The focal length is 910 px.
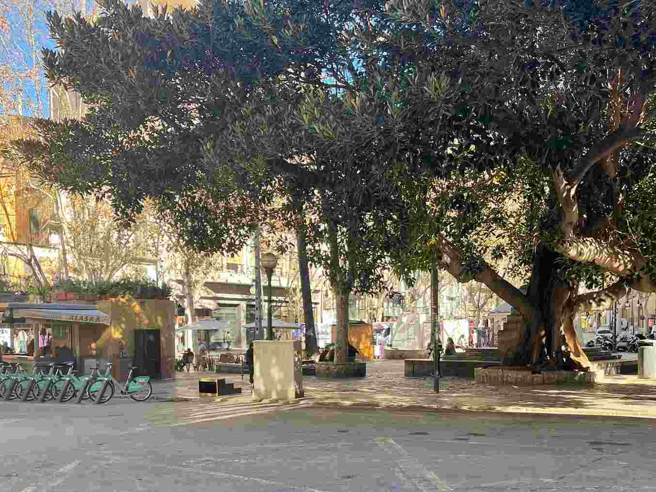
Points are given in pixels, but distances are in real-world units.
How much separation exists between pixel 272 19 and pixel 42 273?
23.7m

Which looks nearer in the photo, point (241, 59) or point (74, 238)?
point (241, 59)

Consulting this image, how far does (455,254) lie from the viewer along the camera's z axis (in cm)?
2138

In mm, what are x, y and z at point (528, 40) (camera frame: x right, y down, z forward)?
(3052, -3128, 13991)

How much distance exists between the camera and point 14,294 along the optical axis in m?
28.8

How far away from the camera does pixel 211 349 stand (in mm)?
53553

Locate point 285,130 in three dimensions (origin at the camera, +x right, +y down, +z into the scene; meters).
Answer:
(-0.71, -1.91, 15.19)

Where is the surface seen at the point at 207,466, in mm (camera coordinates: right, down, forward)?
(-1377, 2521, 10426)

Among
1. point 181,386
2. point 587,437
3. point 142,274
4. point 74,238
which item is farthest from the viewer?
point 142,274

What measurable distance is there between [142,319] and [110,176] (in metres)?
10.5

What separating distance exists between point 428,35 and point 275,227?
37.9ft

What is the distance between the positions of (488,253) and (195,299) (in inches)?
929

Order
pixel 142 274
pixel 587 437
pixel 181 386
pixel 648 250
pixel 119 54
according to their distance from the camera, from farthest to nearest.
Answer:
pixel 142 274
pixel 181 386
pixel 648 250
pixel 119 54
pixel 587 437

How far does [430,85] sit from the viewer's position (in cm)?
1320

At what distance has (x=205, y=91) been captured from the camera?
674 inches

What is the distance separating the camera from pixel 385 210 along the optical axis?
16.3 m

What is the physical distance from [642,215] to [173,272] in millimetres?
40373

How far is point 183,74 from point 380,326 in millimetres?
43895

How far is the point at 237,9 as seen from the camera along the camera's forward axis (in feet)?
54.6

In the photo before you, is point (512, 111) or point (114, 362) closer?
point (512, 111)

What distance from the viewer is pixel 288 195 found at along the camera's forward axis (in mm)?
19049

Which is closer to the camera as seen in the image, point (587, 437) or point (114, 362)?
point (587, 437)

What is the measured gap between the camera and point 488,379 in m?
25.4
